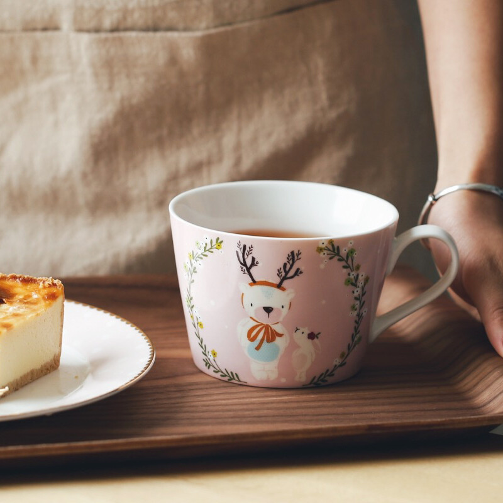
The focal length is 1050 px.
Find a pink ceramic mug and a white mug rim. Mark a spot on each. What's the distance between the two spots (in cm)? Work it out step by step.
Pink ceramic mug: at (287, 278), depth ≈ 43.9 cm
White mug rim: at (283, 183), depth ≈ 52.0 cm
Difference across the image ≈ 4.5 cm
Depth difference = 52.0 - 43.9 = 8.1 cm
Total distance = √(difference across the image² + depth difference²) = √(4.5² + 8.1²) = 9.3 cm
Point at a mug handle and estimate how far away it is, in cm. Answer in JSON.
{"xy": [429, 292], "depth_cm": 49.0}
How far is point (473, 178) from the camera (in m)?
0.574
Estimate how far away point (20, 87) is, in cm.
63.1
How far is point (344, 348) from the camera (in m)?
0.462
